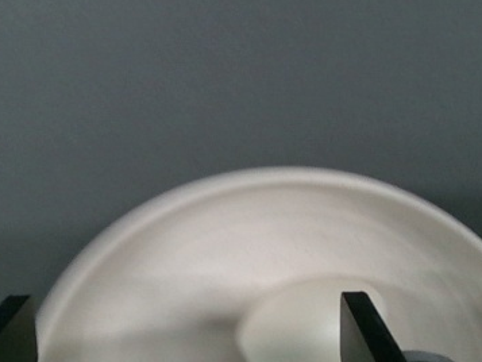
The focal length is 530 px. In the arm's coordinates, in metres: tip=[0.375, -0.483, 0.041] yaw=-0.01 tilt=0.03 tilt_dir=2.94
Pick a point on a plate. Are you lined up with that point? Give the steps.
Plate: pixel (177, 273)
Spot straight below the gripper: (199, 279)
Offset right in the picture ≈ -0.008 m
Offset up in the picture ≈ 0.004 m
Picture right, in the arm's axes = (cos(yaw), sin(yaw)) = (cos(-0.01), sin(-0.01)) = (1.000, -0.010)
Picture up, in the arm's axes = (-sin(yaw), cos(yaw)) = (0.010, 1.000)
Move = offset right · picture right + offset up · picture up = -0.008 · (1.000, -0.010) + 0.004 · (0.010, 1.000) = (-0.008, 0.004) m
Goal = tip + move = (0.375, -0.483) + (-0.008, 0.004) = (0.367, -0.479) m
Distance to move = √((-0.008)² + 0.004²) = 0.009 m
Lined up (within 0.02 m)? 0.009 < 0.02, so yes
